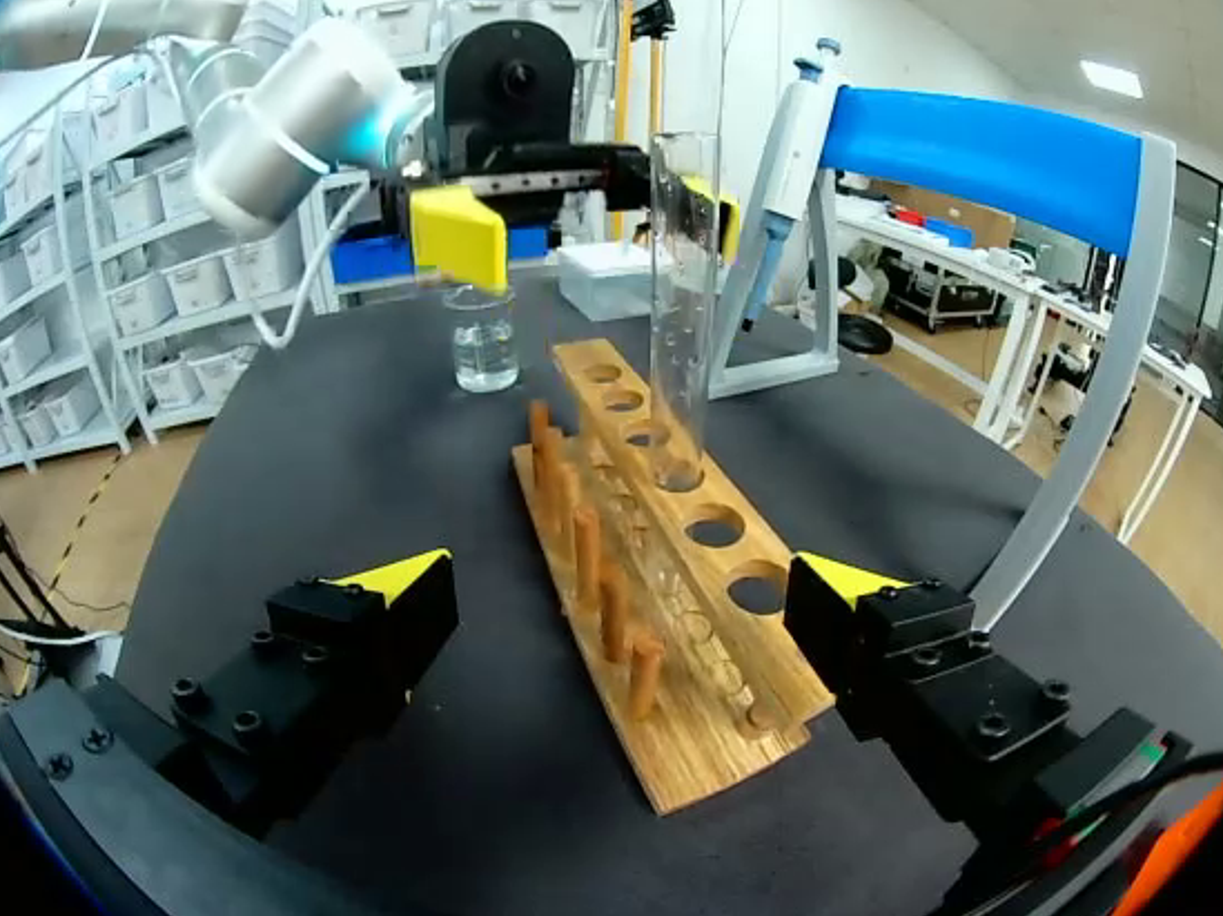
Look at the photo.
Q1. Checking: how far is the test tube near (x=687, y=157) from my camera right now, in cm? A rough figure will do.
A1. 11cm

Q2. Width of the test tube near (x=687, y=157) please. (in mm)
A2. 18mm

